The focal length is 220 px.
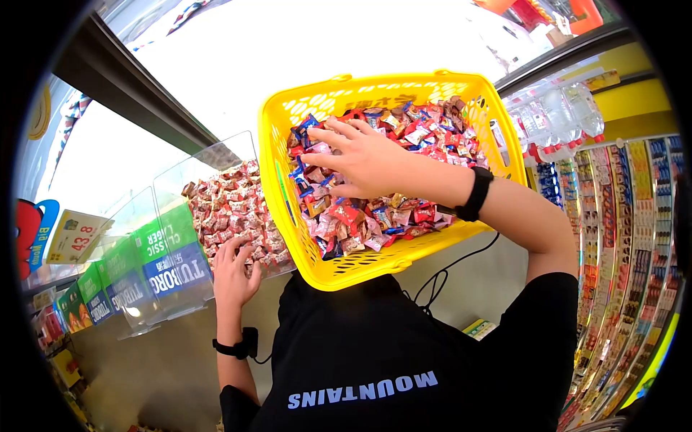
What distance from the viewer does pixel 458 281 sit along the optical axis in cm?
186.8

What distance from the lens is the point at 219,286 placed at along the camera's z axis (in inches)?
14.59

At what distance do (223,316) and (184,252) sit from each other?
0.820 ft

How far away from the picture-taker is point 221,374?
312 millimetres

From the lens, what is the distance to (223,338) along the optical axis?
0.34m

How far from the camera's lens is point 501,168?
403mm

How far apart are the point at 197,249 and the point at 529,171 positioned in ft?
10.61

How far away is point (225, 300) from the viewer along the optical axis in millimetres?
360

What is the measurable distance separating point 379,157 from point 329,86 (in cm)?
14.3

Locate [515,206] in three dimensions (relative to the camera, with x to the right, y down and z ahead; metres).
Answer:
(0.206, -0.023, 0.227)

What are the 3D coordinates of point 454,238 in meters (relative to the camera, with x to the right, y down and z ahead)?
(0.162, 0.023, 0.335)

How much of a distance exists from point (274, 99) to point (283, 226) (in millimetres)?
187

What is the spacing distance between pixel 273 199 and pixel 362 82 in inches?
8.97

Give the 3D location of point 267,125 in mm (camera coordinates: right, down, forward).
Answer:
(-125, -142, 277)

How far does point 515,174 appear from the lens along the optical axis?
1.215 ft

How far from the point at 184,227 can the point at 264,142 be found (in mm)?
380

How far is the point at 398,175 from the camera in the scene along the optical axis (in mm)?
275

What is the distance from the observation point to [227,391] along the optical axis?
0.25m
